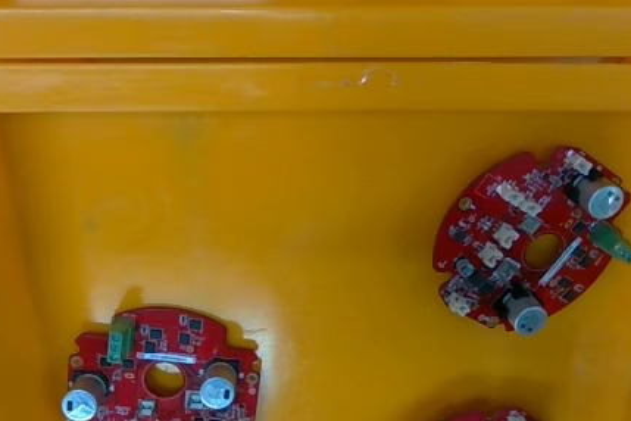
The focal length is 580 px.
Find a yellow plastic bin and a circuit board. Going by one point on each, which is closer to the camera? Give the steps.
Yellow plastic bin: at (294, 125), depth ≈ 24.4 cm
Circuit board: at (190, 345), depth ≈ 27.6 cm
Comparison: 24.4 < 27.6
Closer to the camera: yellow plastic bin
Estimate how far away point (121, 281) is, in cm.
26.8
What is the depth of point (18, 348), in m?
0.260
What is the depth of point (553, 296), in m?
0.276
